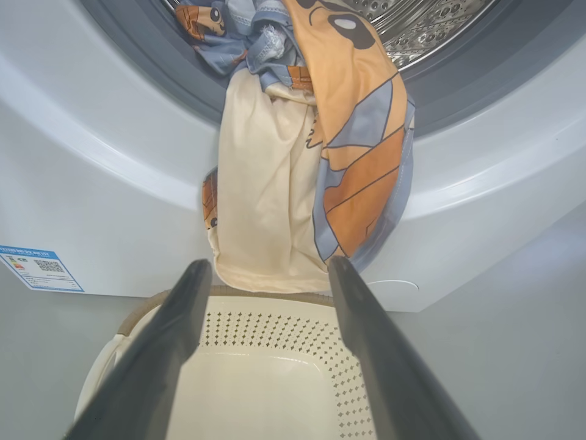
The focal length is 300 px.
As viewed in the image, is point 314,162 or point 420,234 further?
point 420,234

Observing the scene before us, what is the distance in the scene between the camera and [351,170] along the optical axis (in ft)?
0.72

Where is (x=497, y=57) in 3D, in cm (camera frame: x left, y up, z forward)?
(-13.5, 10.7, 19.6)

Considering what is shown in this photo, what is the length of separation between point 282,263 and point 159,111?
15.2 centimetres

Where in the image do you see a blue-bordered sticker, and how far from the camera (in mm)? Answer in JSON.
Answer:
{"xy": [36, 268], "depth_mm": 316}

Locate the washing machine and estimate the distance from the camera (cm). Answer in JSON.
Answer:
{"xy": [9, 152], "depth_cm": 19.0}

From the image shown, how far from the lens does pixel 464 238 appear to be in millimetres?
324

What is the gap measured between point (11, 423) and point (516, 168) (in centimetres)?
55.7

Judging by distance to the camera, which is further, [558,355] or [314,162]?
[558,355]

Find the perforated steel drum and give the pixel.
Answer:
(425, 24)

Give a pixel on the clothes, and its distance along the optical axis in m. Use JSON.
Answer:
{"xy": [309, 171], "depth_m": 0.213}

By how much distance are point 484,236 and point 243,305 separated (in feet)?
0.89

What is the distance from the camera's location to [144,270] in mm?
333

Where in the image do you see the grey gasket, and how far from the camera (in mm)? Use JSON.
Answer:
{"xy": [150, 61], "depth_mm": 175}

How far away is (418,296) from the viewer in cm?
44.4

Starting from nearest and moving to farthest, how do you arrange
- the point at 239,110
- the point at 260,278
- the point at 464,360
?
the point at 239,110, the point at 260,278, the point at 464,360

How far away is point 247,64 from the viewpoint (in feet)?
0.66

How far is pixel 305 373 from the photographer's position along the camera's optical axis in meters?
0.41

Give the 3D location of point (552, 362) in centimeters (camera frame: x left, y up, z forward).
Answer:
(-44.3, -24.4, 51.8)

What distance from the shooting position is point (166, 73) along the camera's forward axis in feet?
0.60

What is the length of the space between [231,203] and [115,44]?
11.8 cm

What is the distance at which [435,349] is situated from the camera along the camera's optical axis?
0.48m
